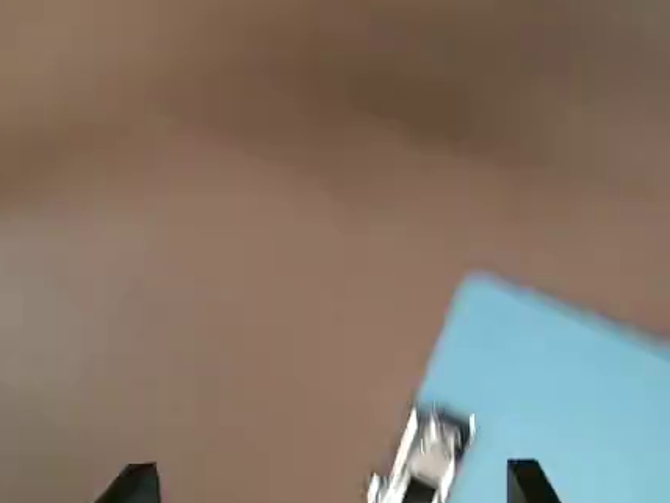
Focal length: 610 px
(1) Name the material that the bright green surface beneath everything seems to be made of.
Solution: The surface is brown, not green, and its material is unclear.
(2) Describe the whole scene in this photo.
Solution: A flat light-blue object with a shiny metal clip on its edge, resembling a clipboard, lies on a blurry brown surface at the lower right. Two dark gripper tips poke in from the bottom edge of the view.
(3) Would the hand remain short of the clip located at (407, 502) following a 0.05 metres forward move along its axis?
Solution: Yes
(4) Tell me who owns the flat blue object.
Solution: The photo can't show who owns it.
